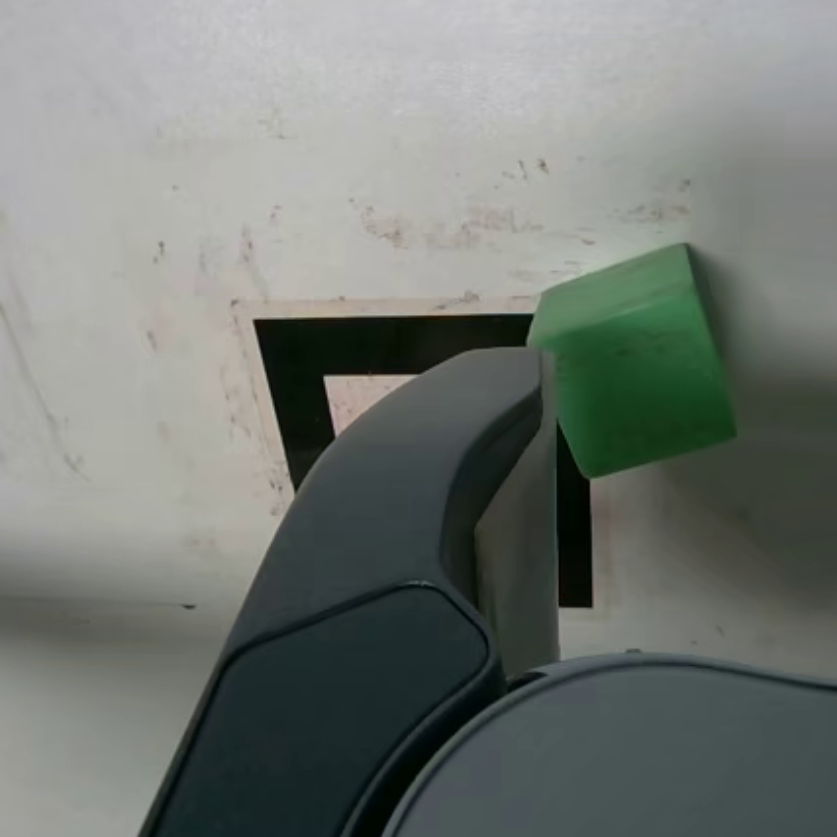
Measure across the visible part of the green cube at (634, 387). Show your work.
True size ≈ 5.0 cm
Edge pixels: (601, 272), (655, 458)
Size in the image = √((655 − 601)² + (458 − 272)²) = 194 px
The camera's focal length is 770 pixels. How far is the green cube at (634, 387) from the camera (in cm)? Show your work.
Depth = focal length × true size / size in the image = 770 × 5.0 / 194 = 19.8 cm
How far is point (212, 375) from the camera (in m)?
0.236
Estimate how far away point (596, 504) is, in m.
0.245
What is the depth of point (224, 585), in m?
0.280
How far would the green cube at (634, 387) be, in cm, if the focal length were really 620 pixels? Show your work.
Depth = focal length × true size / size in the image = 620 × 5.0 / 194 = 16.0 cm
